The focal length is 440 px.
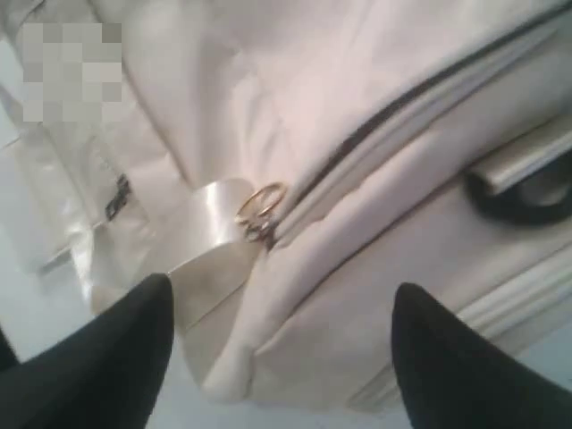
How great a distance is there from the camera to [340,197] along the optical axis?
0.567ft

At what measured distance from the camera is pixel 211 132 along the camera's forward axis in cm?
28.5

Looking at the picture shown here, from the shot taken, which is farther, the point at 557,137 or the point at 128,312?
the point at 557,137

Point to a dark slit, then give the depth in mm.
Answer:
[342,150], 180 mm

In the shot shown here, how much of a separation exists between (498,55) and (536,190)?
50 mm

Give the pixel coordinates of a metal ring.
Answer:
(258, 206)

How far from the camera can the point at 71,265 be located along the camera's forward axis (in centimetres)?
35.5

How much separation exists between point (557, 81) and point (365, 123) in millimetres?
66

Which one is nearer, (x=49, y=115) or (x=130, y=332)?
(x=130, y=332)

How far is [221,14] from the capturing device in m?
0.289

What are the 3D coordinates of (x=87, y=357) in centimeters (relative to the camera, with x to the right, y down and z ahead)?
(-3.4, 2.7, 7.6)

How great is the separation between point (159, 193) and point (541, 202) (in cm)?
21.5

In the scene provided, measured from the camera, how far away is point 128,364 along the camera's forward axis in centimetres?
8.8

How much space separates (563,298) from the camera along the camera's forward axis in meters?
0.163

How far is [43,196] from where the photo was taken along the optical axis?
36.7cm

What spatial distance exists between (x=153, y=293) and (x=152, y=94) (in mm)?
219

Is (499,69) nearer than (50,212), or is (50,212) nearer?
(499,69)

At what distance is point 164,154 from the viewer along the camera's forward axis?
29.0 cm

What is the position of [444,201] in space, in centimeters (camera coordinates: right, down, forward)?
(5.9, 0.2, 16.5)
